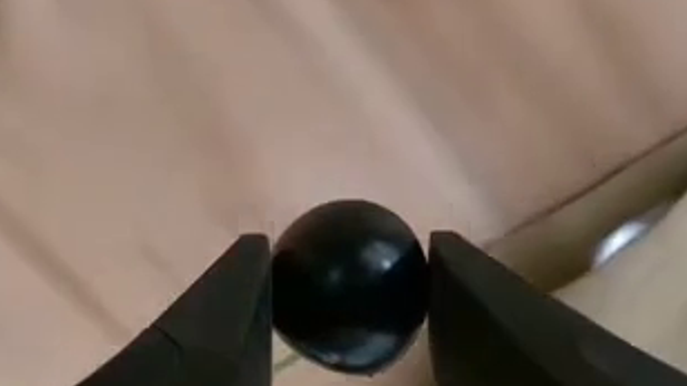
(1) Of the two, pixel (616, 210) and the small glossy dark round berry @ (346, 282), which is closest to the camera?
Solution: the small glossy dark round berry @ (346, 282)
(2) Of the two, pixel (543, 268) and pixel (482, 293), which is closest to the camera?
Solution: pixel (482, 293)
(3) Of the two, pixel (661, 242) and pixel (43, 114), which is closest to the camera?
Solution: pixel (43, 114)
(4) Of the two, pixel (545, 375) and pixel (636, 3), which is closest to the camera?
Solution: pixel (545, 375)
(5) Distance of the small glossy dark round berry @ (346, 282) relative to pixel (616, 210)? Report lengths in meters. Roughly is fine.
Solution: 0.12 metres
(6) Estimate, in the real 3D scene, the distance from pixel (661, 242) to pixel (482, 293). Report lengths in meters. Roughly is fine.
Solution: 0.12 metres
